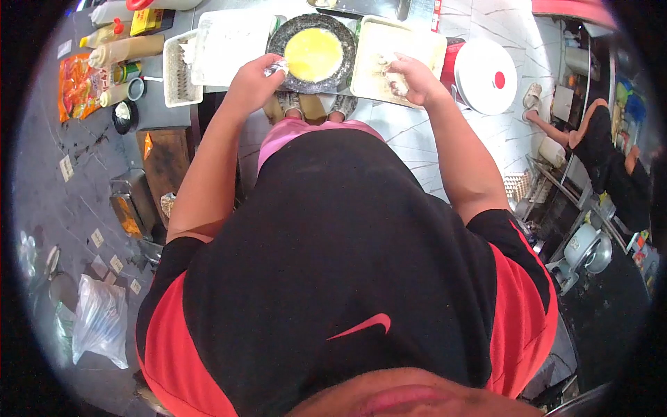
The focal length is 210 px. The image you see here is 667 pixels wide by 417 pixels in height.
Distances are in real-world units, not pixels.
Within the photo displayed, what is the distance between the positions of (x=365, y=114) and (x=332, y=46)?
0.941 metres

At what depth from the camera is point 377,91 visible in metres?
0.477

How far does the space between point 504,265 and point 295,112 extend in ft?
4.338

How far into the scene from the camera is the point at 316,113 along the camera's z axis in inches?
52.49

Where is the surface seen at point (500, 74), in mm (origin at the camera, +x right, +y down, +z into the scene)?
(509, -406, 434)

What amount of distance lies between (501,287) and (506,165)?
2094mm

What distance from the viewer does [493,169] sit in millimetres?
308

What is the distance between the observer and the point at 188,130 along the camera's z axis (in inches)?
21.41

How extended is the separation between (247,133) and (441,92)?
1.354 metres

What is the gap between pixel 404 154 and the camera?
154.8 cm

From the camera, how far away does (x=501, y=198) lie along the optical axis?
0.287 meters

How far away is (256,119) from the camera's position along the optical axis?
1321mm

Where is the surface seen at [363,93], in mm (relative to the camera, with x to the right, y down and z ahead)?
(60, -276, 482)

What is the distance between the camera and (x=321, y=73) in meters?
0.462

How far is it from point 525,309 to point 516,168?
220.9cm

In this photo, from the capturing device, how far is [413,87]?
0.395m

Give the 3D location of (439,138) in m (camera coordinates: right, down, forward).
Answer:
(0.205, -0.134, 0.391)
